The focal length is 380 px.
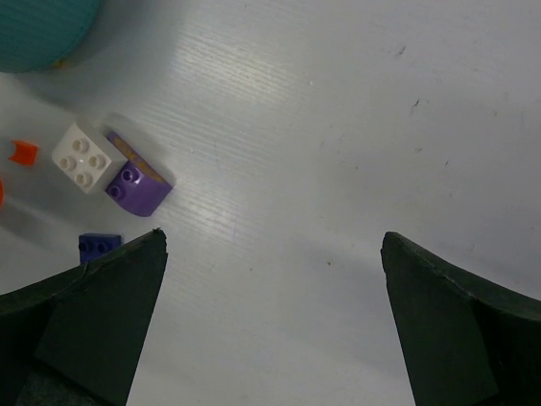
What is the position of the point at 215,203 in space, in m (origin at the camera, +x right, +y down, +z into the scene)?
(-0.041, 0.000, 0.284)

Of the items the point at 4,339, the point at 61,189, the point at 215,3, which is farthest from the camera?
the point at 61,189

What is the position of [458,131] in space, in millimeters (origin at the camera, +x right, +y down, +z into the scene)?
(123, -46, 240)

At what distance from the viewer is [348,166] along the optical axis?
0.26 metres

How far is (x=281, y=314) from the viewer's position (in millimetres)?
285

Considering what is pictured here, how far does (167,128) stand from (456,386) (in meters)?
0.25

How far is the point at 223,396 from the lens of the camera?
12.05 inches

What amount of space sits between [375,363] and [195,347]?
14.0 centimetres

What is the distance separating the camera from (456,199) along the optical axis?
24.6 centimetres

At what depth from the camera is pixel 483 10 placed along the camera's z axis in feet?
0.74

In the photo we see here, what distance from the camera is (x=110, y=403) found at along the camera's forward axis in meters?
0.11

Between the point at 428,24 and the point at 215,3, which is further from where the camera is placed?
the point at 215,3

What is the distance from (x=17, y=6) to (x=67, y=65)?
8.5cm

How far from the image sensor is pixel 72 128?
0.861 ft

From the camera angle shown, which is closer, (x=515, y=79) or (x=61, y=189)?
(x=515, y=79)

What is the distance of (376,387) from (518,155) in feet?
0.62

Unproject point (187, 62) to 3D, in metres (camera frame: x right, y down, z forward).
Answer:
(-0.060, -0.102, 0.273)

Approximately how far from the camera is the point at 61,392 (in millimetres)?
85

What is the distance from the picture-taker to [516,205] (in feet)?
0.78

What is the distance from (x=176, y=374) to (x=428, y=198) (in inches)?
9.44

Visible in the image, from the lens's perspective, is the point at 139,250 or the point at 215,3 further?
the point at 215,3

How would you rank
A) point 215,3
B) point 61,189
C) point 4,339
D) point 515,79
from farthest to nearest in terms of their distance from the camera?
point 61,189, point 215,3, point 515,79, point 4,339

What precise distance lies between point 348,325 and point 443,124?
0.510 ft
